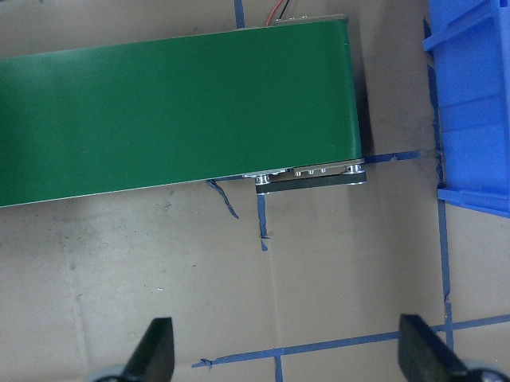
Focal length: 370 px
Say the move that gets the fingers lined up with the blue bin at 468,41. Measure in cm. Answer: right by 21.3 cm and up by 19.0 cm
What forward advance puts the fingertips level with the blue bin at 468,41 (cm)? Answer: 25.6 cm
